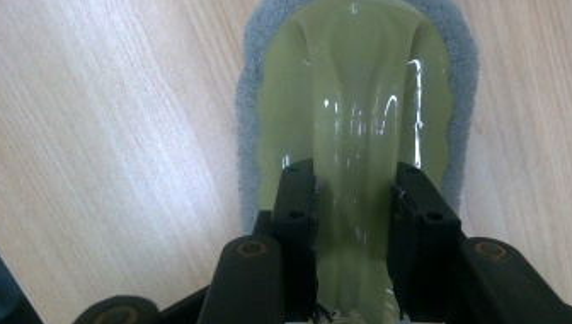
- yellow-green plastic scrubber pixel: x=353, y=74
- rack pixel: not in frame
